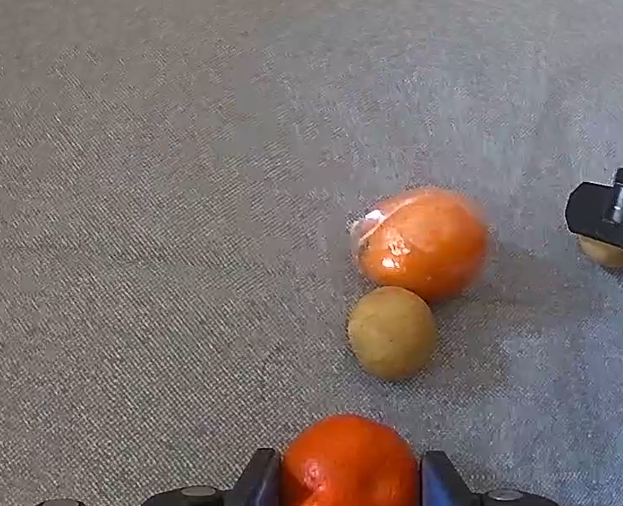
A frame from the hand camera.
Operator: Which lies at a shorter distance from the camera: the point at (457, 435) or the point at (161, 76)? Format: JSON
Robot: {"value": "point at (457, 435)"}
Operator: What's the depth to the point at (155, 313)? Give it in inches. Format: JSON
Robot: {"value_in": 7.4}
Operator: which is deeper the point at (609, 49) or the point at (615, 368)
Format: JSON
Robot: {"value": "point at (609, 49)"}
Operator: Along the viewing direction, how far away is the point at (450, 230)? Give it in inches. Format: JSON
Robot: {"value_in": 7.4}
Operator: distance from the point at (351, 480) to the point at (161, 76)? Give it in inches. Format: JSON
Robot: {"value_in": 6.5}
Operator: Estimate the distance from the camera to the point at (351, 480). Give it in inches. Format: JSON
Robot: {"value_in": 5.1}
